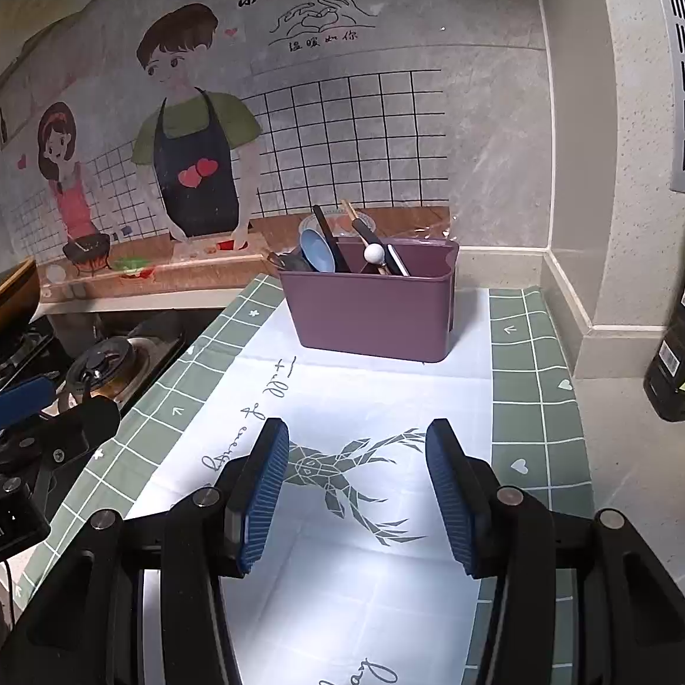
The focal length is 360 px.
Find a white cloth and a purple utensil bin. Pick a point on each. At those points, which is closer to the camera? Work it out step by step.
White cloth: at (330, 599), depth ~ 19.7 cm
Purple utensil bin: at (359, 313), depth ~ 38.0 cm
Compare the depths: 19.7 < 38.0
Closer to the camera: white cloth
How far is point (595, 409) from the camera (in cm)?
29.3
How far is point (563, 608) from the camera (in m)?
0.152
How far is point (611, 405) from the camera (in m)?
0.292
